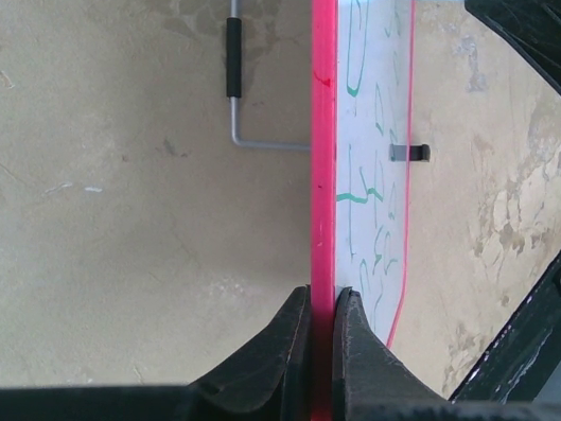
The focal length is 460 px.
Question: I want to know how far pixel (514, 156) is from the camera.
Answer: 46.4 centimetres.

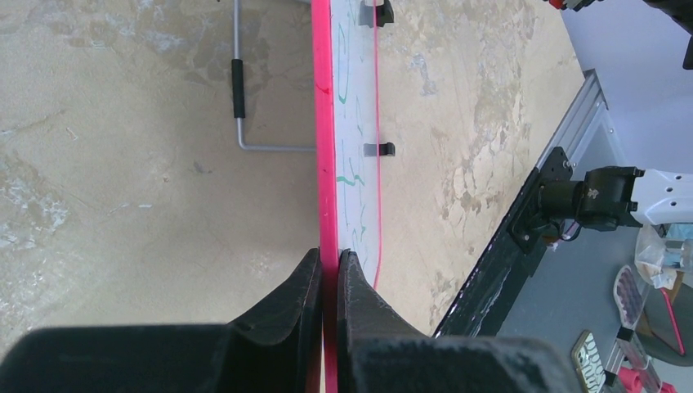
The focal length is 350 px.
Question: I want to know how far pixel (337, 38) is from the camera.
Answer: 12.9 centimetres.

